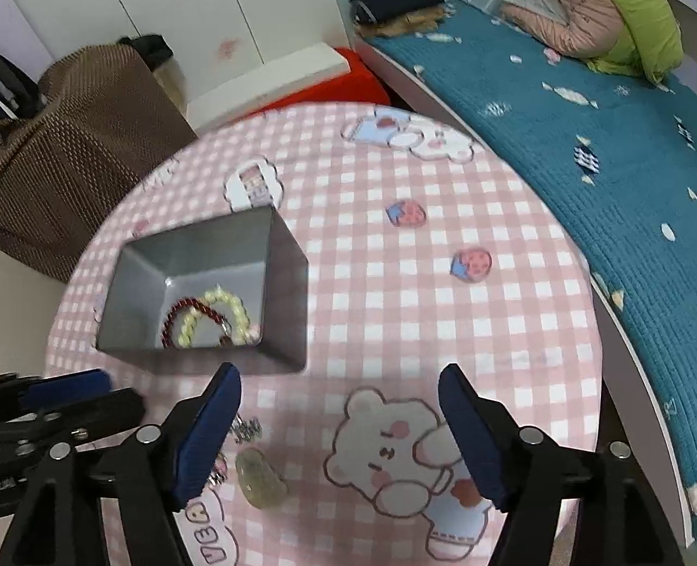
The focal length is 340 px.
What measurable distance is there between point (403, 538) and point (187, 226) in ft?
0.819

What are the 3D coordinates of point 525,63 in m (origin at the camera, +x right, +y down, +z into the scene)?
(0.557, -0.678, 0.769)

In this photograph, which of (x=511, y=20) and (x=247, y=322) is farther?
(x=511, y=20)

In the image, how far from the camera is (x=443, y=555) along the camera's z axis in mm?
145

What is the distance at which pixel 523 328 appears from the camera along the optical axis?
0.199m

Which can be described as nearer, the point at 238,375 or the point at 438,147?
the point at 238,375

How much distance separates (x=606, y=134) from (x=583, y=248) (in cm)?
38.6

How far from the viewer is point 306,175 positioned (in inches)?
11.98

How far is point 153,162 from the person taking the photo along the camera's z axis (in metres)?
0.692

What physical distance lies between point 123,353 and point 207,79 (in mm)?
1345

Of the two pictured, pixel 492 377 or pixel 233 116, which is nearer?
pixel 492 377

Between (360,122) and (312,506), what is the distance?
34.5 cm

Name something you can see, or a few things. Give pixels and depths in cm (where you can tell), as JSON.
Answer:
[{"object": "dark red bead bracelet", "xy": [177, 309]}, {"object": "silver charm bracelet", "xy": [247, 431]}, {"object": "round pink checked table", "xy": [448, 309], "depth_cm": 21.8}, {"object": "grey metal box", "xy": [285, 276], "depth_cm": 20.5}, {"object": "pale round pendant", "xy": [260, 479], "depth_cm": 18.9}, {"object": "brown cloth-covered chair", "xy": [68, 161], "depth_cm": 48.6}]

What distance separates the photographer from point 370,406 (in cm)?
20.0

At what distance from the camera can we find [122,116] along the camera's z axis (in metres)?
0.608

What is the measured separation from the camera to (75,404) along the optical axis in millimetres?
95

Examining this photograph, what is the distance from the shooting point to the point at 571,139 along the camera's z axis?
0.603 meters

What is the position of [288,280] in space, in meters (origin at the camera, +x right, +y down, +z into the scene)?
(-0.038, -0.002, 0.209)
